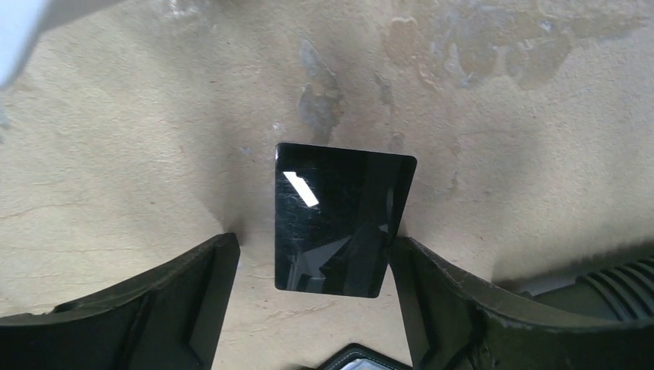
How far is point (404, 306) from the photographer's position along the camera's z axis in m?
0.12

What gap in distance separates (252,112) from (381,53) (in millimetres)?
48

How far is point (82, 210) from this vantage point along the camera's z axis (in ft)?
0.48

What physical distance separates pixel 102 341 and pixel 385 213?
10.5cm

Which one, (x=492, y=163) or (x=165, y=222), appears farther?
(x=165, y=222)

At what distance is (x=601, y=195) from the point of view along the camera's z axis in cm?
13.2

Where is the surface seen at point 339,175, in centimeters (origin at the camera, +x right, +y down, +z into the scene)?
(0.3, -0.5, 13.0)

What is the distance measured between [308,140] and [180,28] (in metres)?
0.05

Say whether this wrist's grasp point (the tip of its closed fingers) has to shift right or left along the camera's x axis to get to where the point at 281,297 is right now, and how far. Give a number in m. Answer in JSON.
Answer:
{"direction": "left", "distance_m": 0.019}

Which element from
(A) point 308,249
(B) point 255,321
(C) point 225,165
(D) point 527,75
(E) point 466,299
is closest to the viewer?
(E) point 466,299

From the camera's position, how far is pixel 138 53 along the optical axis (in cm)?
10.7

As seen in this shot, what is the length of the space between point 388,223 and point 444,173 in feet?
0.10

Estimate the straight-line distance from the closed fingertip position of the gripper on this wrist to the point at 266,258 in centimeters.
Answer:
2.8

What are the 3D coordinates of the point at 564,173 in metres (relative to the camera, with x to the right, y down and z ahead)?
(0.090, -0.005, 0.127)

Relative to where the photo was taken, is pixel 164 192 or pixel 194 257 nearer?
pixel 194 257

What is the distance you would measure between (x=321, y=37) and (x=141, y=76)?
0.06 metres

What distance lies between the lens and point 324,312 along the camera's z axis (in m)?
0.18

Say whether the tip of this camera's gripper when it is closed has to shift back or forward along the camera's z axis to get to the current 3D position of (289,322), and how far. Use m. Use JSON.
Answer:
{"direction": "forward", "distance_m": 0.039}

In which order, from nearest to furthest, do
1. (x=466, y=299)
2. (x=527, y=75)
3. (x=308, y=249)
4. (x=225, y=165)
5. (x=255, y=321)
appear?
(x=466, y=299)
(x=527, y=75)
(x=225, y=165)
(x=308, y=249)
(x=255, y=321)

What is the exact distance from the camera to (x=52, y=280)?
0.575ft

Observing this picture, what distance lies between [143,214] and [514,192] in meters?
0.16

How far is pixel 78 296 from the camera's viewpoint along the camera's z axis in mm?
182

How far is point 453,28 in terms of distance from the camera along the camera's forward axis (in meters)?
0.10

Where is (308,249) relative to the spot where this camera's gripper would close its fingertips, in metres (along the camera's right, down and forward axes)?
(-0.003, 0.004, 0.005)

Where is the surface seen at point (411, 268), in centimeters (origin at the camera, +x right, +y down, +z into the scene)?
(2.7, 2.8, 11.5)

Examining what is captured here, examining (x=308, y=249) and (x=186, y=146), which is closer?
(x=186, y=146)

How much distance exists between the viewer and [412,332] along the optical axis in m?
0.11
